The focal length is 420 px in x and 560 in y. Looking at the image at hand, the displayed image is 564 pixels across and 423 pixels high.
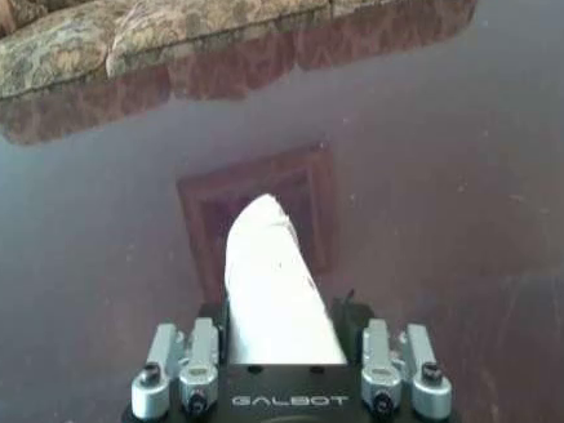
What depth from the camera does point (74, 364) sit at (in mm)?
278

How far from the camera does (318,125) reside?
45.8 centimetres

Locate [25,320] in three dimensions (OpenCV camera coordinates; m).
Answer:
(-0.199, 0.063, 0.314)

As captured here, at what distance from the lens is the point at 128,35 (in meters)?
1.017

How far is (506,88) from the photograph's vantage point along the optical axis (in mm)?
452

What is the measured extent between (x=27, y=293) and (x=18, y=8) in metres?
1.290

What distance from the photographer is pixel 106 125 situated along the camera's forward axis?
55.2 cm

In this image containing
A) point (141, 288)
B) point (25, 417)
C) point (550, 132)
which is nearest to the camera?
point (25, 417)

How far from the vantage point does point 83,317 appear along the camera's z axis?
0.308 metres

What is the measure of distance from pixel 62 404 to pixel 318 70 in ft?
1.386

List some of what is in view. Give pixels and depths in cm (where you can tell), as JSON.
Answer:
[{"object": "dark tabletop", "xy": [509, 187], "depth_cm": 34.1}, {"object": "white cup", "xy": [270, 281]}]

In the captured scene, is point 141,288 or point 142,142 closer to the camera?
point 141,288

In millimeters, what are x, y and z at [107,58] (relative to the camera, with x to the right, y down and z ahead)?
(-433, -285, 1000)

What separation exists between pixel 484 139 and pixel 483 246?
4.78 inches

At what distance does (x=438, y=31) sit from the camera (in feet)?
1.933

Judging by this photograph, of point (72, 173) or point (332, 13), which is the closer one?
point (72, 173)

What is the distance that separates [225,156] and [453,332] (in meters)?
0.263

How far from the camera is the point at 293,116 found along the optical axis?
0.480m
